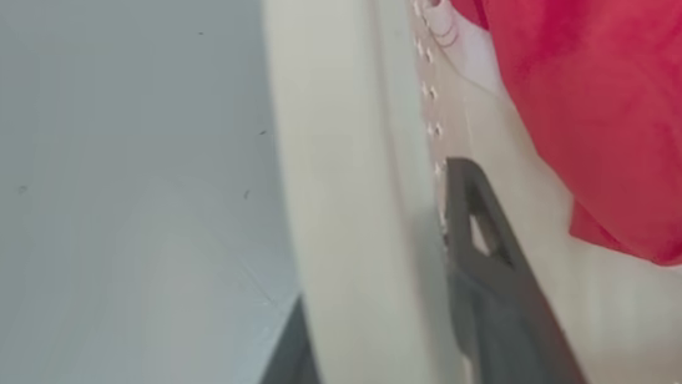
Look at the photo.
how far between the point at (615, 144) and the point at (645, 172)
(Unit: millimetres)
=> 12
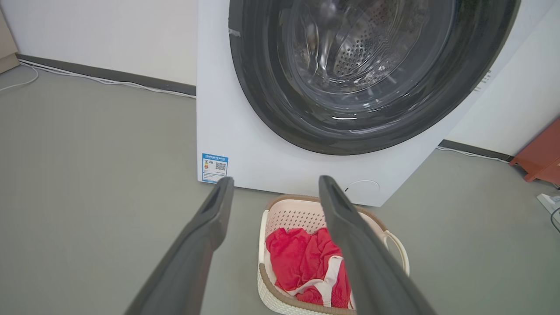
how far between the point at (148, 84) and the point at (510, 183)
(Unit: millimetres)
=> 2262
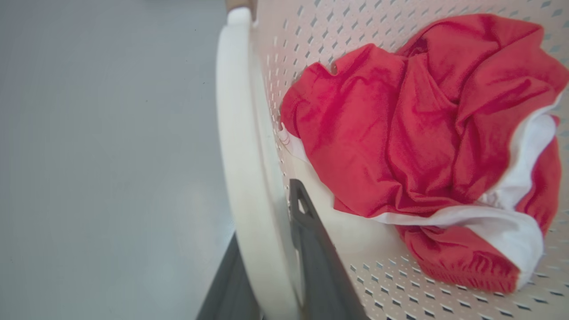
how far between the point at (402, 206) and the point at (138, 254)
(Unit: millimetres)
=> 298
